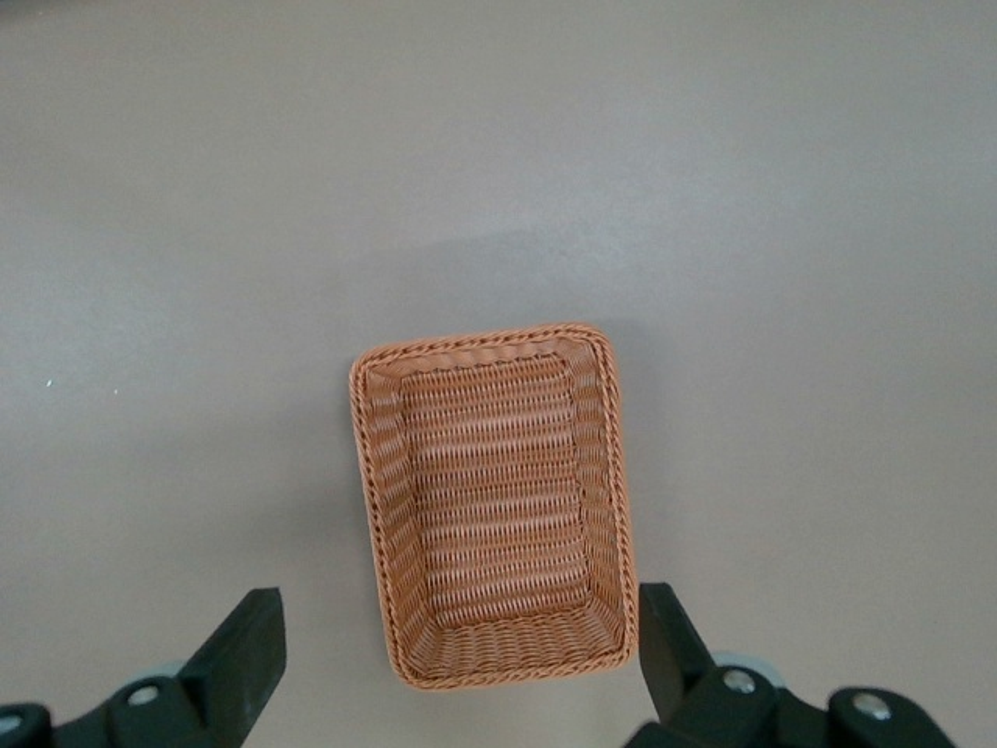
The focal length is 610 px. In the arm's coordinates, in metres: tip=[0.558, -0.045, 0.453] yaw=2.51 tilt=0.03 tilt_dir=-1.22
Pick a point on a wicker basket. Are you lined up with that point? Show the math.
Wicker basket: pixel (489, 432)
Where the gripper would land: (498, 392)
Error right in the image ~ -0.009 m
Error up in the image ~ -0.040 m
Image right, in the arm's axes = (cos(yaw), sin(yaw)) = (cos(2.51), sin(2.51)) = (-0.807, 0.590)
Image up, in the arm's axes = (-sin(yaw), cos(yaw)) = (-0.590, -0.807)
Move = error right * image right + error up * image up = -0.009 * (-0.807, 0.590) + (-0.040) * (-0.590, -0.807) = (0.031, 0.027) m
New position = tip + move = (0.558, -0.045) + (0.031, 0.027) = (0.589, -0.018) m
Length of the move = sqrt(0.031**2 + 0.027**2) = 0.041 m
Lined up (within 0.02 m)? 0.041 >= 0.02, so no
